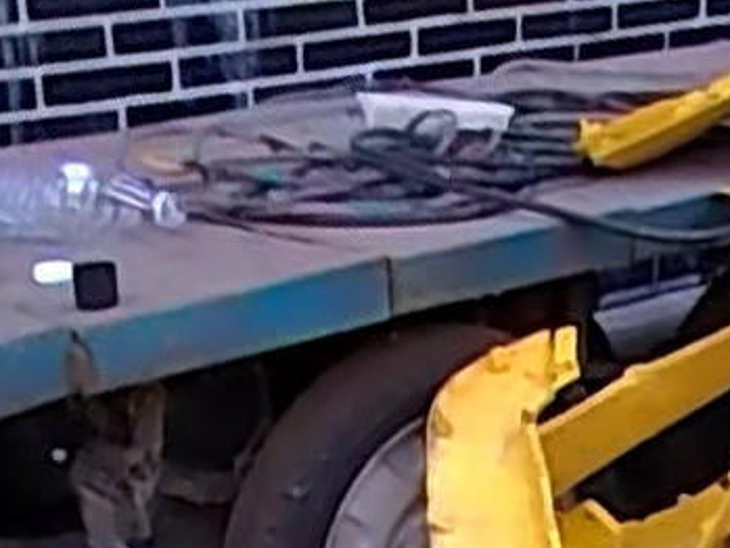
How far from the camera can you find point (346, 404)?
55.16 inches

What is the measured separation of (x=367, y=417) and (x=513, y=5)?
1383mm

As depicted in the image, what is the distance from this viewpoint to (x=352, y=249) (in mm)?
1377

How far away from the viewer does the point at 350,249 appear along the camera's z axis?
1.377 meters

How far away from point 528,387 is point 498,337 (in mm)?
69

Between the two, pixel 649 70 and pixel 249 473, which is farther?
pixel 649 70

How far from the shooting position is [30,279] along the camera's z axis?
1317 millimetres

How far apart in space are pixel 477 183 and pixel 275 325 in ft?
1.227

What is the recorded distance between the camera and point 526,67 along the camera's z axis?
2461 millimetres

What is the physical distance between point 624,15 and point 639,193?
52.30 inches

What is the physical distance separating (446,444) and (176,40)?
1299 mm

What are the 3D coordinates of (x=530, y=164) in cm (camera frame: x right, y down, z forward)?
(16.9, -11.2, 163.5)

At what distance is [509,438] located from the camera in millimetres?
1413

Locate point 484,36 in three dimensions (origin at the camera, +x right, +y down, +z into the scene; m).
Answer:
(0.196, -0.391, 2.654)

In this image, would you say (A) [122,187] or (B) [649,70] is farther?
(B) [649,70]

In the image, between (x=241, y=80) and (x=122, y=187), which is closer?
(x=122, y=187)

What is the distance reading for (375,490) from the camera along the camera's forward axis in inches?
58.68

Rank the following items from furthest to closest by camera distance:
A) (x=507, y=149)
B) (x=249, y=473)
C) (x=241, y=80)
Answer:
1. (x=241, y=80)
2. (x=507, y=149)
3. (x=249, y=473)

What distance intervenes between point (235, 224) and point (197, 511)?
0.294 metres

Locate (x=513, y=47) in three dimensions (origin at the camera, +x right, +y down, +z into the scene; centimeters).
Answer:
(24.6, -37.6, 267.1)

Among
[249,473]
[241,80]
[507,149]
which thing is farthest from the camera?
[241,80]

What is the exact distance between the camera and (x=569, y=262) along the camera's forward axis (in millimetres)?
1467

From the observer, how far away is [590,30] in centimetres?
284.7
